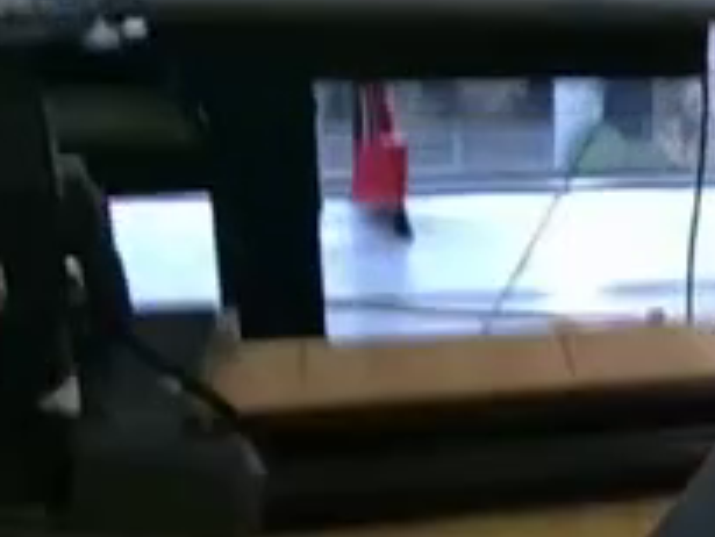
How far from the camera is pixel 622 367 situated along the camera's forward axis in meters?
0.536

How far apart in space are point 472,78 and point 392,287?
2006 mm

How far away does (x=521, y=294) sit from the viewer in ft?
8.965

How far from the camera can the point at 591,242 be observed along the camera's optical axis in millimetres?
3032

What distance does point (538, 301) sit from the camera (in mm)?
2683

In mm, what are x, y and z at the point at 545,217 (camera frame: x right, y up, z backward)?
(534, 145, -3231)

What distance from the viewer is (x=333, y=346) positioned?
577 mm

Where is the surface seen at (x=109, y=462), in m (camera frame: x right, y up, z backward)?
(-0.043, -0.036, -0.226)

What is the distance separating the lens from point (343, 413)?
1.674 feet

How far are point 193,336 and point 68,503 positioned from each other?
14.17 inches

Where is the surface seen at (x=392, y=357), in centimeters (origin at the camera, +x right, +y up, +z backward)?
(1.9, -4.3, -56.4)

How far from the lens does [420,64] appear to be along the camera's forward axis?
0.829 metres

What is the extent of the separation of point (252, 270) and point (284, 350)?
30.0 cm

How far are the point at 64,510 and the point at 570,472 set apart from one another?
0.914 ft

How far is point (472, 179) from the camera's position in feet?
11.257

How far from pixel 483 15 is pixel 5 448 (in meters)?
0.644

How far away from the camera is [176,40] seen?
2.675ft
